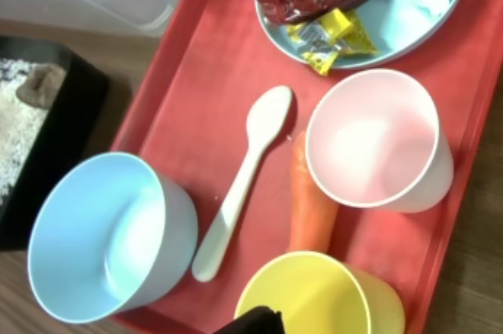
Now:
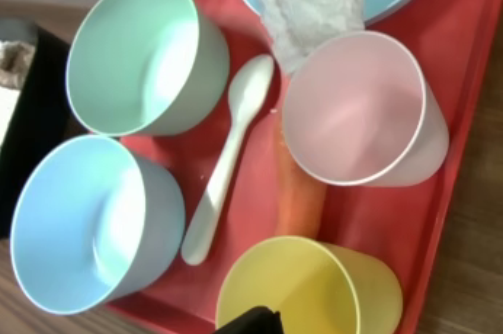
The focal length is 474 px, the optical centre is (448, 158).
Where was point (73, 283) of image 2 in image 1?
[83, 294]
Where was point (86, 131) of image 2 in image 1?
[107, 150]
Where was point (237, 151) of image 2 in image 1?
[252, 175]
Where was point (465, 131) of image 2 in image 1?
[469, 164]
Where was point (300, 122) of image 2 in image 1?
[320, 148]
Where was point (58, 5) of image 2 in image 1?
[88, 31]
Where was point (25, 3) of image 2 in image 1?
[56, 29]
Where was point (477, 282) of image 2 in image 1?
[476, 305]
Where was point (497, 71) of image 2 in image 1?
[500, 110]
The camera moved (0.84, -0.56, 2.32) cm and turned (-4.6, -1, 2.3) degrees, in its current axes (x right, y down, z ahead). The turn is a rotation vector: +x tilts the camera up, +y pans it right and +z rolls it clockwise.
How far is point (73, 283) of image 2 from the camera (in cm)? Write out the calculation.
Same point in image 1: (83, 294)
Lens distortion: too large to triangulate
Estimated depth: about 33.1 cm
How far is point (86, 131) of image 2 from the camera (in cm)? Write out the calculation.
Same point in image 1: (107, 150)
Lens distortion: too large to triangulate
Estimated depth: about 39.1 cm
